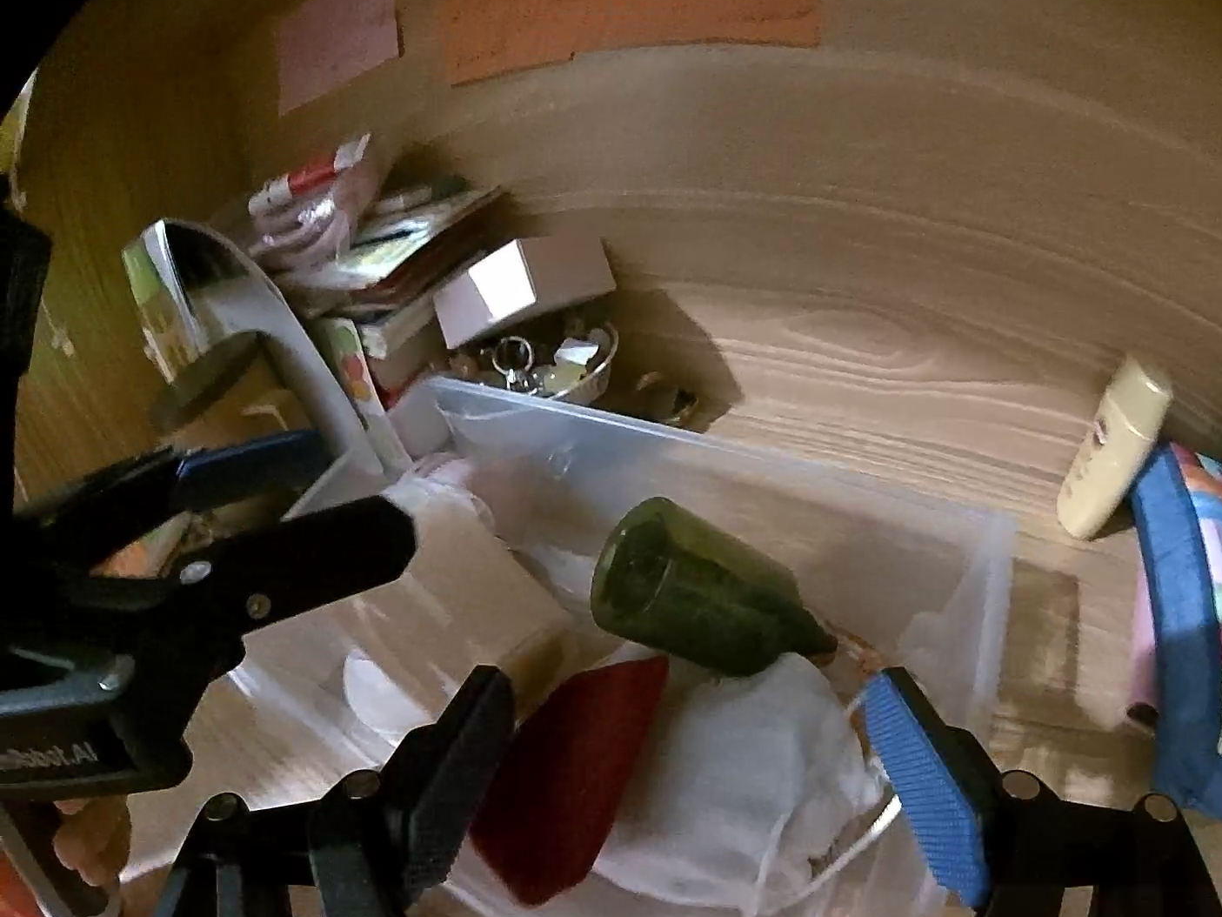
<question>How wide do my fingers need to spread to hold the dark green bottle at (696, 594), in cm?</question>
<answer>3.9</answer>
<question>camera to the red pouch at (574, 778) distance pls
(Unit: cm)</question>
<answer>11.7</answer>
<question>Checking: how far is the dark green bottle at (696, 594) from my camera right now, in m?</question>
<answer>0.146</answer>
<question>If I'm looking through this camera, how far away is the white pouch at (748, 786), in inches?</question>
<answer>4.8</answer>
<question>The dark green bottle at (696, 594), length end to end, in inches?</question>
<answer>2.7</answer>
